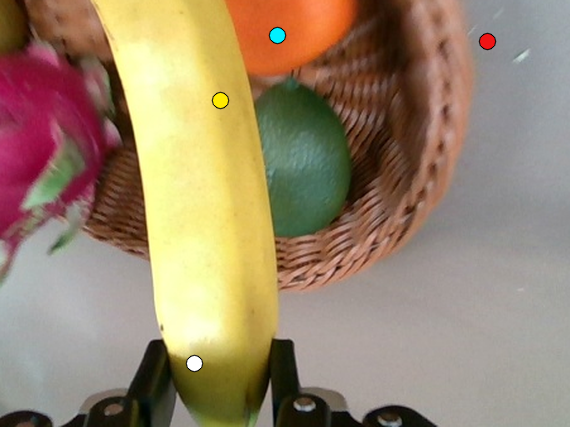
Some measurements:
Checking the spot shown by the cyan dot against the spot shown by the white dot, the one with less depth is the spot shown by the white dot.
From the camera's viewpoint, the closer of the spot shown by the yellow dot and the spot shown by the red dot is the spot shown by the yellow dot.
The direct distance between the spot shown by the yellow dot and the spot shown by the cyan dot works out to 90 millimetres.
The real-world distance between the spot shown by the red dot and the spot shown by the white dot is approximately 215 millimetres.
